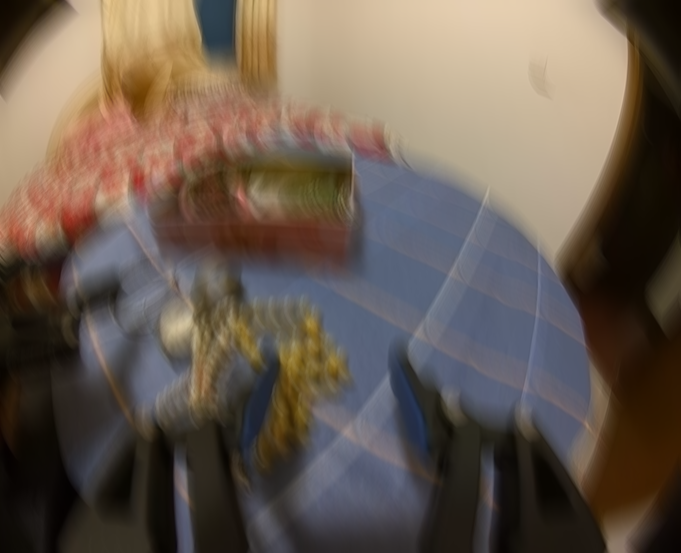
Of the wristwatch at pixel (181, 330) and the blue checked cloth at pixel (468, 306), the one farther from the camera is the blue checked cloth.
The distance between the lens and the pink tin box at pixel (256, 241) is 8.3 in.
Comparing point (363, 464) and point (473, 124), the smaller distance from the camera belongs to point (363, 464).
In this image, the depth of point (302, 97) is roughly 79.7 in.
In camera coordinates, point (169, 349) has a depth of 5.7 in.
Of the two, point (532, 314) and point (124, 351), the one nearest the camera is point (124, 351).
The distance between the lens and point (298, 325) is 7.0 in.
